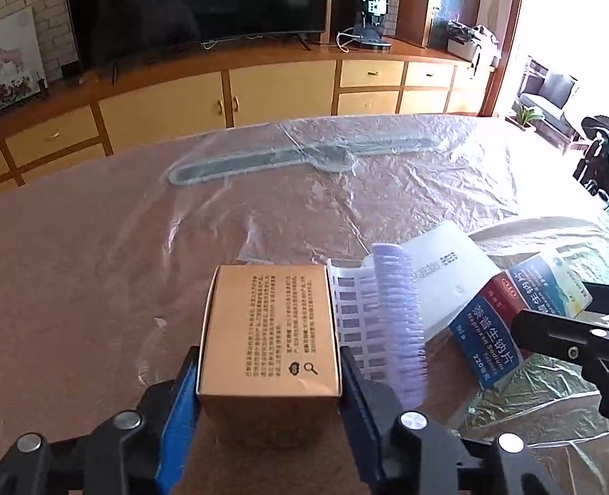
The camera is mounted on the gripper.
Query: Estimate the real-world distance between the surface at <300, 10> and the surface at <333, 369>.
Result: distance from the surface at <300, 10> to the surface at <333, 369> is roughly 71.8 inches
Query: How much distance separates the camera from the surface at <347, 153>?
Result: The depth of the surface at <347, 153> is 11.8 inches.
Query: What is the Euclidean distance between the surface at <94, 253> and the surface at <280, 128>?
Result: The actual distance between the surface at <94, 253> and the surface at <280, 128> is close to 8.4 inches.
Query: Which object, the surface at <94, 253> or the surface at <280, 128>, has more distance to the camera?
Result: Of the two, the surface at <94, 253> and the surface at <280, 128>, the farther is the surface at <280, 128>.
Query: Which is more close to camera, the surface at <333, 369> or the surface at <400, 282>?
Result: Comparing the surface at <333, 369> and the surface at <400, 282>, the smaller distance from the camera belongs to the surface at <333, 369>.
Query: Along the viewing direction, how far away is the surface at <300, 10>?
Result: The range from the camera to the surface at <300, 10> is 56.2 inches.
